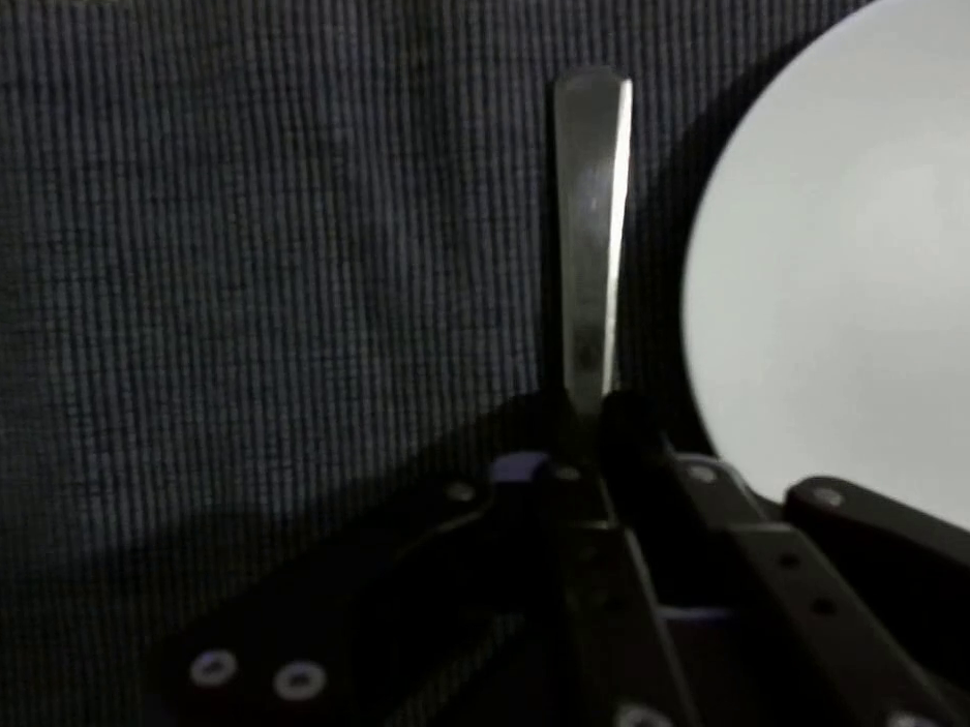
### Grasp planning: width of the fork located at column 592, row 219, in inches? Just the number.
0.6

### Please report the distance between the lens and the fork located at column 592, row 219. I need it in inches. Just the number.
6.6

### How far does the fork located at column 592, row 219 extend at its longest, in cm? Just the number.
7.6

